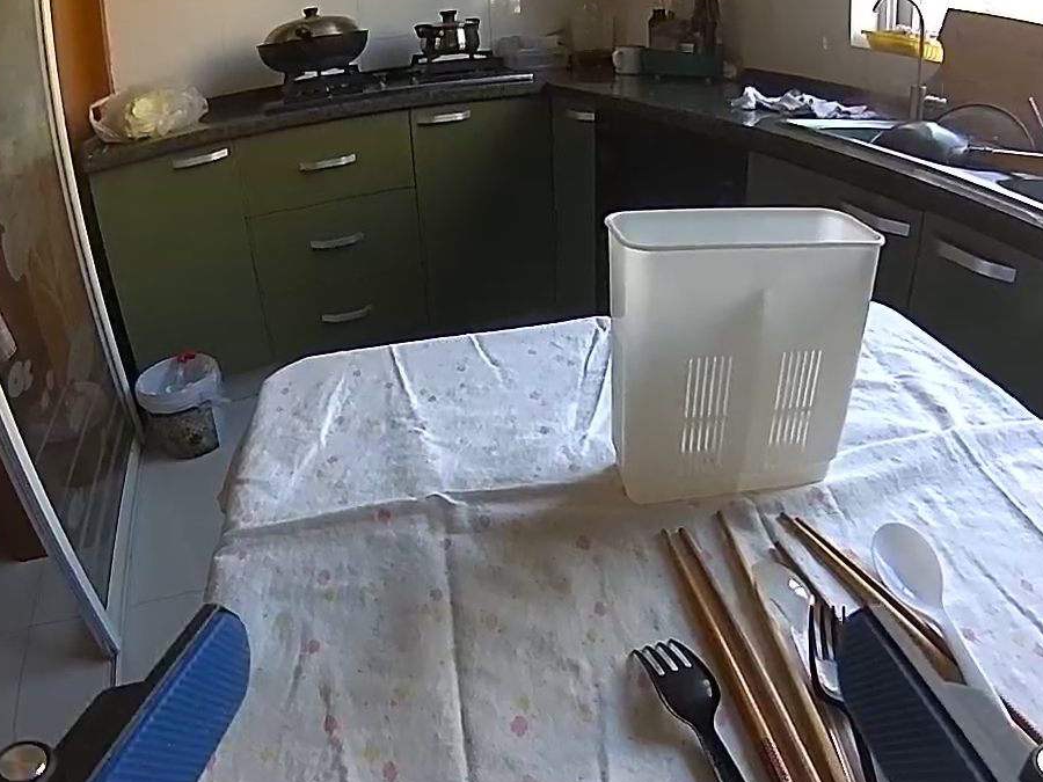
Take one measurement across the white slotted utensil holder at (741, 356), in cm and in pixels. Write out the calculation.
True size ≈ 16.7 cm
Opposite edges: (743, 209), (749, 494)
Apparent size = √((749 - 743)² + (494 - 209)²) = 285 px
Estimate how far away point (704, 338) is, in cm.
35.5
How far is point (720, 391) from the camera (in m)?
0.375
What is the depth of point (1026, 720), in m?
0.254
